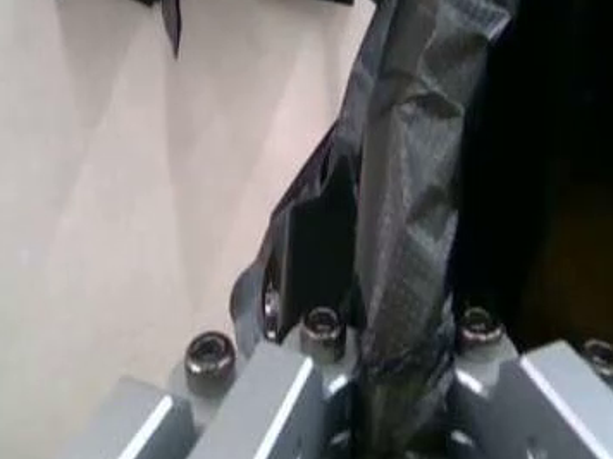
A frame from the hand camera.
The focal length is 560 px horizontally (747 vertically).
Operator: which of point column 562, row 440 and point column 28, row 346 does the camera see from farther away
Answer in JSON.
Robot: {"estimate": "point column 28, row 346"}
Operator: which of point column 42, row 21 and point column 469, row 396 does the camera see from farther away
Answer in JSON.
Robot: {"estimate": "point column 42, row 21"}
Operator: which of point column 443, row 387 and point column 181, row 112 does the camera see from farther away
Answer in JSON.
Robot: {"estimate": "point column 181, row 112"}
